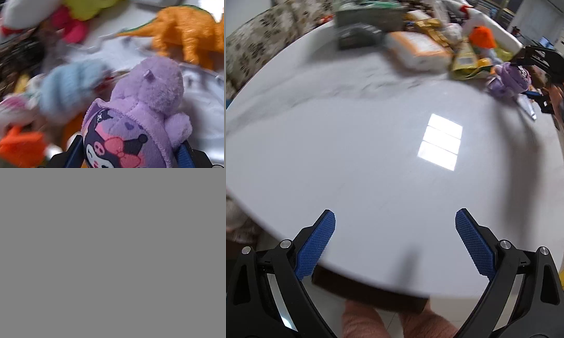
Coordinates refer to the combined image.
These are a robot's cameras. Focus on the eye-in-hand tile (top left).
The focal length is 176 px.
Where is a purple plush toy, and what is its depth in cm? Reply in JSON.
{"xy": [136, 141], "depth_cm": 9.6}
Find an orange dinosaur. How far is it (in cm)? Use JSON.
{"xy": [196, 32], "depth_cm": 12.5}
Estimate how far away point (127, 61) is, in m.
0.20
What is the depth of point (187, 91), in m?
0.16
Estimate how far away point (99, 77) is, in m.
0.19
